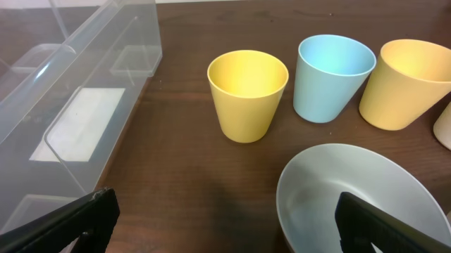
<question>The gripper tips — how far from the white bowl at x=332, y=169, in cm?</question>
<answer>I estimate 16.1 cm.</answer>
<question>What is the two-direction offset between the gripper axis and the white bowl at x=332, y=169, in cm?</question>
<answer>Move 10.4 cm right and 5.7 cm down.</answer>
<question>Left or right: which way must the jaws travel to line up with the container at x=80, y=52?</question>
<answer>Going by the photo, left.</answer>
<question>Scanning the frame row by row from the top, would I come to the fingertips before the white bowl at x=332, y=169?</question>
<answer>No.</answer>
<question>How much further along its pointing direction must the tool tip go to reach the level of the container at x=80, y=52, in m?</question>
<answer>Something like 0.104 m.</answer>
